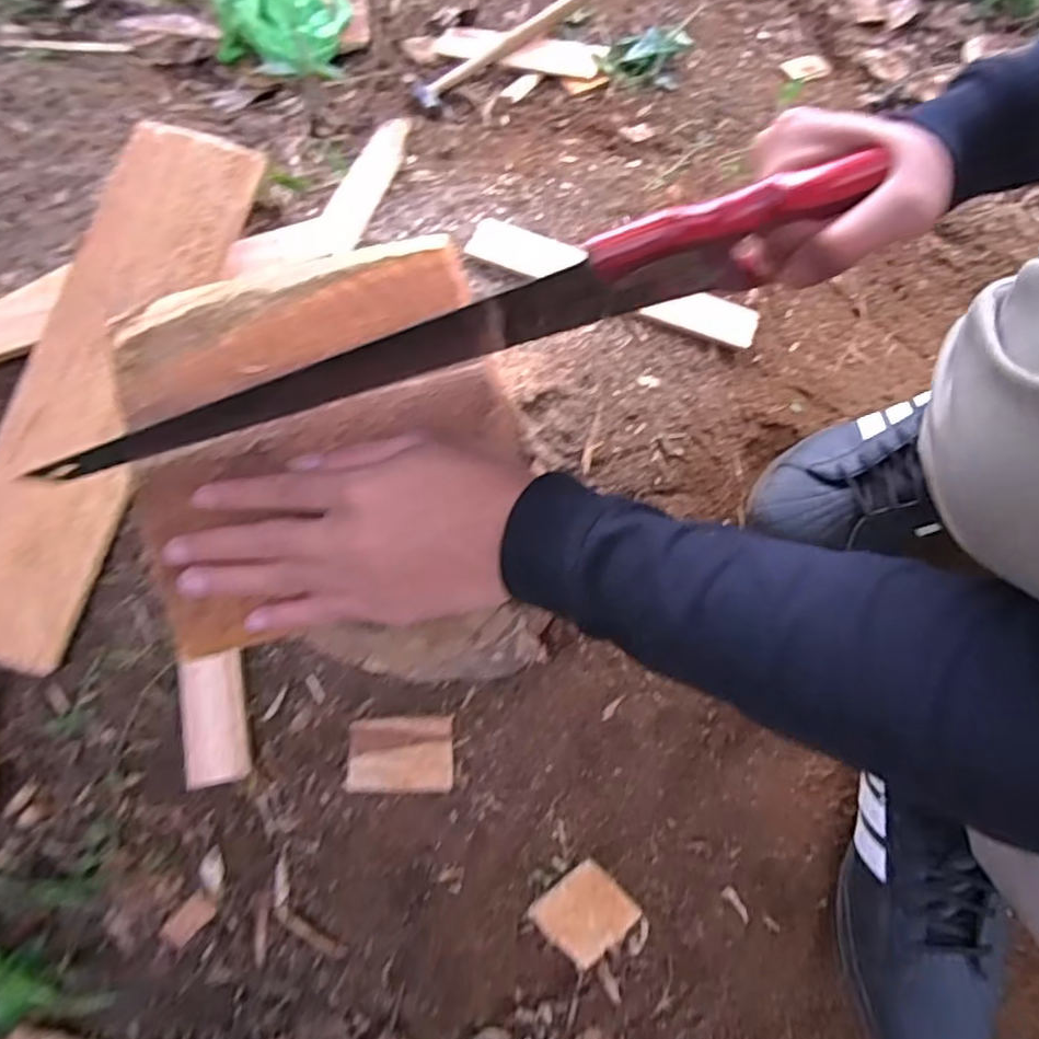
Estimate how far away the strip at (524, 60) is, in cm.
84.2
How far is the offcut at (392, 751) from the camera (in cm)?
49.1
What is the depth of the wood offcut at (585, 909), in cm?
49.6
